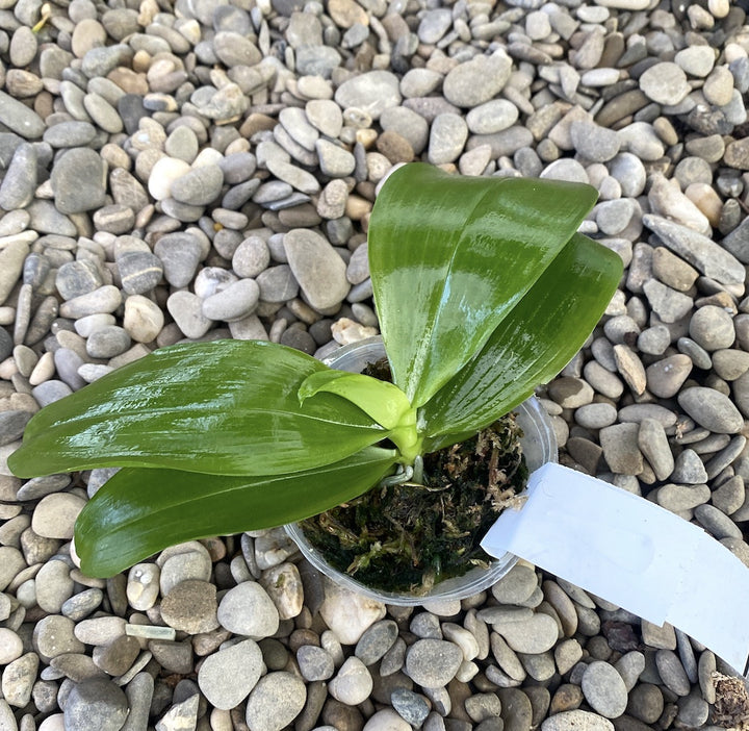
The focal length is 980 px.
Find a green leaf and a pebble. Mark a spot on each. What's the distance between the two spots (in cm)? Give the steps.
Green leaf: at (199, 416), depth ≈ 28.4 cm
Pebble: at (313, 265), depth ≈ 42.9 cm
Gap in the image plane ≈ 6.4 cm
Depth gap = 42.9 − 28.4 = 14.5 cm
Total distance = √(gap in the image plane² + depth gap²) = √(6.4² + 14.5²) = 15.8 cm
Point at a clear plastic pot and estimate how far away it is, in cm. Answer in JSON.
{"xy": [473, 577], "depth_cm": 35.0}
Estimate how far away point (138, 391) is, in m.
0.290
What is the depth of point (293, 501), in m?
0.310
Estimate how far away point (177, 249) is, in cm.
44.4
